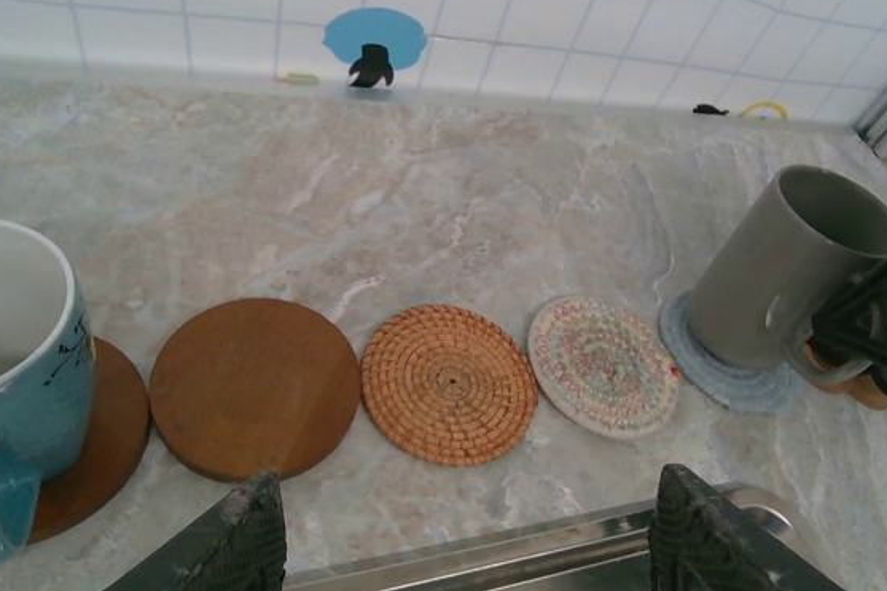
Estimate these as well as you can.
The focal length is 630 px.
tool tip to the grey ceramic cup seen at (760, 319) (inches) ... 13.4
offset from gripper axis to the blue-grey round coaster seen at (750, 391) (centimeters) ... 19.7 right, then 18.7 down
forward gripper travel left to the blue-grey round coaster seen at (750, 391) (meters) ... 0.276
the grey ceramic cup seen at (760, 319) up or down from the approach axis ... down
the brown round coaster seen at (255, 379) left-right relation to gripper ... left
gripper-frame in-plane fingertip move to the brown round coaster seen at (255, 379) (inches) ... 4.4 left, then 4.9 down
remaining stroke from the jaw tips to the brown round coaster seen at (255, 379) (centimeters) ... 20.4
